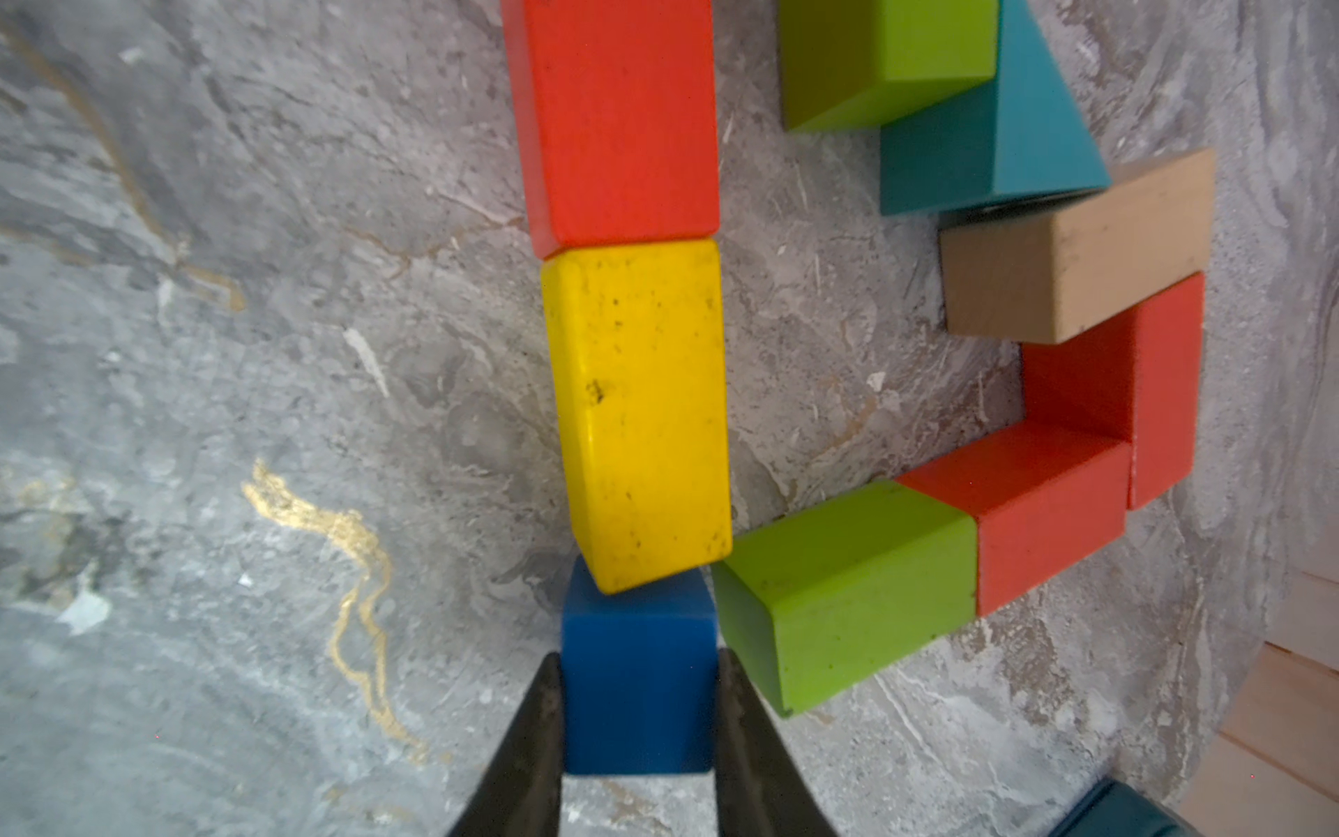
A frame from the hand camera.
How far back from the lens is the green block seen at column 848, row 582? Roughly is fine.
11 centimetres
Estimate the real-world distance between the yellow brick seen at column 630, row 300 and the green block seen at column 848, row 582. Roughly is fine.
8 centimetres
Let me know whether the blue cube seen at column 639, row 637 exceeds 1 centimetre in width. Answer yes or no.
yes
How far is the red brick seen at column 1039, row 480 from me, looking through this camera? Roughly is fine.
13 centimetres
